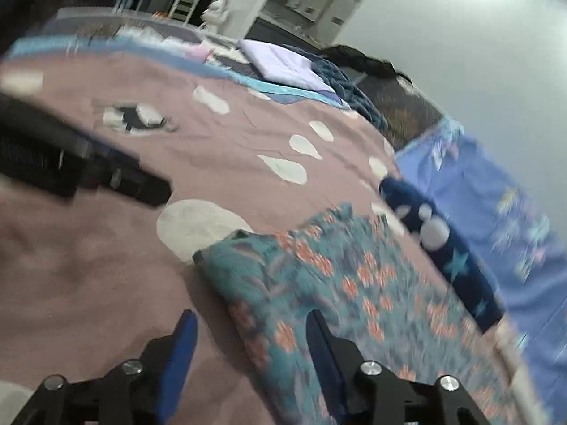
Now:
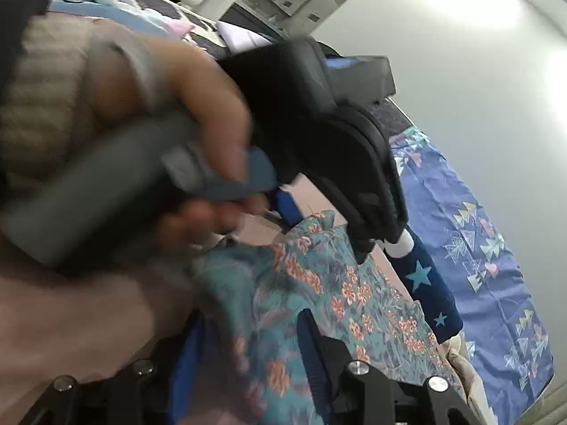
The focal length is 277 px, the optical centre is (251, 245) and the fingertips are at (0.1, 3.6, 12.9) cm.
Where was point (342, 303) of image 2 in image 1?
[356, 284]
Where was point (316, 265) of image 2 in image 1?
[329, 250]
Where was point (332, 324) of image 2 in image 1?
[341, 300]
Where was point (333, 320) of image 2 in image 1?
[344, 298]
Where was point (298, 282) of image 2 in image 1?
[306, 264]
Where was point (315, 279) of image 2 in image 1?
[325, 262]
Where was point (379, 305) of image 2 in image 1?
[402, 288]
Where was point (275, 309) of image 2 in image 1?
[283, 284]
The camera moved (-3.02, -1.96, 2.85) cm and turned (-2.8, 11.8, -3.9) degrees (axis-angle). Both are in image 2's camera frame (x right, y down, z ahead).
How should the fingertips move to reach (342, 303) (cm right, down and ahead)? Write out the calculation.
Same point in image 1: (356, 284)
Lens distortion: small
Without the rotation = (356, 284) rotated by (2.8, -11.8, 3.9) degrees = (292, 273)
Disparity in x = 292 - 342 = -50 px
Pixels from centre = 292 - 251 = 41 px
Depth = (focal length · move right - pixels from centre · move ahead) / disparity = (277 · (-3.02) - 41 · 2.85) / (-50) = (-836.54 - 116.85) / (-50) = -953.39 / (-50) = 19.1 cm
Right of the camera ≈ 6.7 cm
Down from the camera ≈ 4.2 cm
From the fingertips = (right, down, depth) - fingertips = (6.7, 4.2, 19.1) - (0.1, 3.6, 12.9) = (6.6, 0.6, 6.2) cm
Would closing now pinch that exact spot? no
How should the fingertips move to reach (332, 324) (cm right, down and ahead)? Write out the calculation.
Same point in image 1: (341, 300)
Lens distortion: small
Without the rotation = (341, 300) rotated by (2.8, -11.8, 3.9) degrees = (277, 288)
Disparity in x = 277 - 332 = -55 px
Pixels from centre = 277 - 251 = 26 px
Depth = (focal length · move right - pixels from centre · move ahead) / disparity = (277 · (-3.02) - 26 · 2.85) / (-55) = (-836.54 - 74.1) / (-55) = -910.64 / (-55) = 16.6 cm
Right of the camera ≈ 5.2 cm
Down from the camera ≈ 5.0 cm
From the fingertips = (right, down, depth) - fingertips = (5.2, 5.0, 16.6) - (0.1, 3.6, 12.9) = (5.1, 1.4, 3.7) cm
Would closing now pinch that exact spot? no
